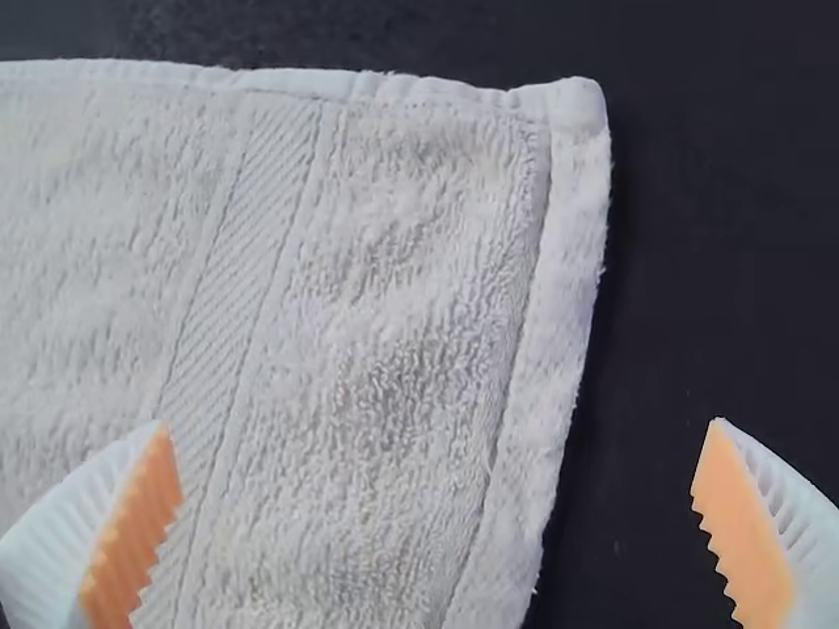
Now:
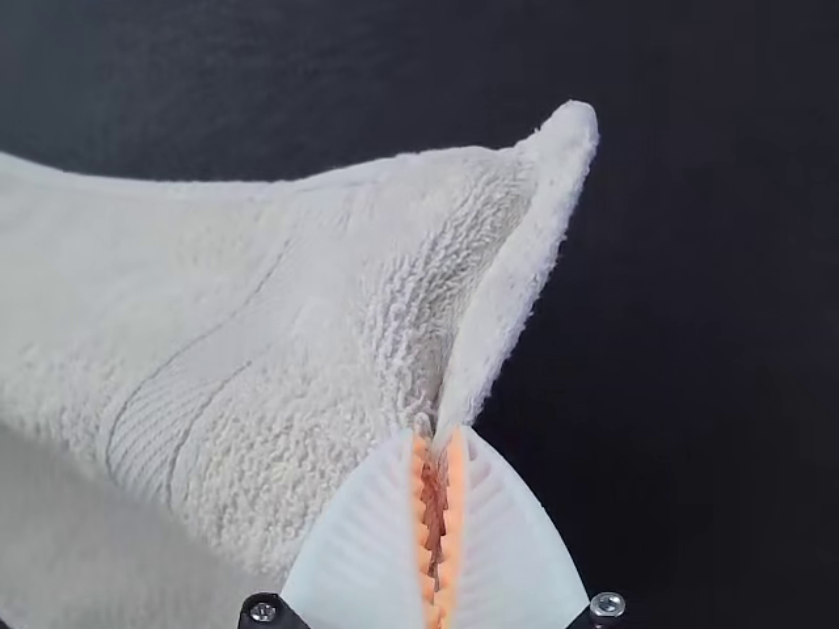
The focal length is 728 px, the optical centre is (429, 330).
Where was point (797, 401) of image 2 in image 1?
out of view
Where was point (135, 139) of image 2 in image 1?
out of view
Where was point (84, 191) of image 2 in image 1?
out of view
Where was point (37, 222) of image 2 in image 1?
out of view
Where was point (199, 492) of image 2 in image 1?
out of view
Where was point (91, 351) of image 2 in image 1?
out of view
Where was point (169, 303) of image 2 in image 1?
out of view
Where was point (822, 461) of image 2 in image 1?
out of view
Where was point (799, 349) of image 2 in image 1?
out of view
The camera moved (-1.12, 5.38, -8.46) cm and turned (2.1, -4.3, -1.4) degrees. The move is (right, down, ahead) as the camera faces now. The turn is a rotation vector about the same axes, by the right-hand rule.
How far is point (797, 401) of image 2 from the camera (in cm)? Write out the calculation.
Same point in image 1: out of view, so can't triangulate
Estimated depth ≈ 19.5 cm
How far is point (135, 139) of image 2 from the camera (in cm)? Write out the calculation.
Same point in image 1: out of view, so can't triangulate
Estimated depth ≈ 28.7 cm
